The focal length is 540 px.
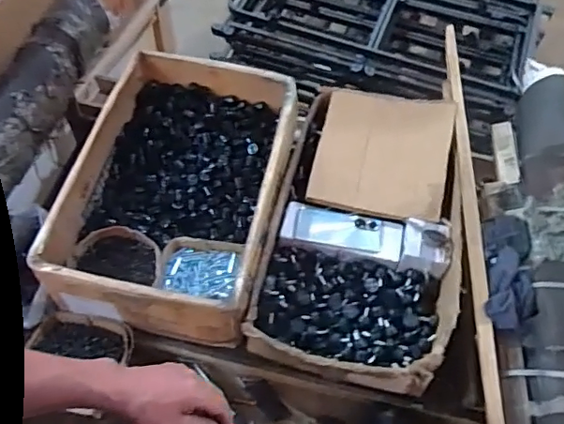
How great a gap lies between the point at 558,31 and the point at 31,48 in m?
2.046

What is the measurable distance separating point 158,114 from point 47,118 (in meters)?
0.217

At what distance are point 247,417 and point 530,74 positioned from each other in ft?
3.049

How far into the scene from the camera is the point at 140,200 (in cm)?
106.9

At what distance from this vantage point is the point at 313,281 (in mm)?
976

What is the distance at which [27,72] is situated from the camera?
104.8 cm

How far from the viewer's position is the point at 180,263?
3.190ft

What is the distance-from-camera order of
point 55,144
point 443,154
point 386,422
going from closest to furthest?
1. point 386,422
2. point 443,154
3. point 55,144

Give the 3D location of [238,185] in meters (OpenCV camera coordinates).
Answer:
(-0.085, -0.052, 1.053)

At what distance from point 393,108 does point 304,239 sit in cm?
32.4

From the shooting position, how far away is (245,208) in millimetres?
1033

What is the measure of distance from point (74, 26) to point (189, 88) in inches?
10.82

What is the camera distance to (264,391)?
37.75 inches

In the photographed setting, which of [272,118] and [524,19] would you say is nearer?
[272,118]

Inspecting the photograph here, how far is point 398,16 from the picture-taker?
2.114 m

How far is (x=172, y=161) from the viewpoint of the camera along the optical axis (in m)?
1.098

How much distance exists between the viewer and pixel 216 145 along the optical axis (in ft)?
3.607

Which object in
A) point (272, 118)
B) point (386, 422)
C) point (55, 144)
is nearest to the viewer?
point (386, 422)

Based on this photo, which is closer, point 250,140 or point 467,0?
point 250,140

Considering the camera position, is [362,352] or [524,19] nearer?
[362,352]

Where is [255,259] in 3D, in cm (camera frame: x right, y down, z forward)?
(-4.5, 7.9, 90.2)

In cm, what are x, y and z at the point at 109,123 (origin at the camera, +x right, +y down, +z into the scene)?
(-33.0, -16.9, 102.7)

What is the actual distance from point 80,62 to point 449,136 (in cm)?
76.8
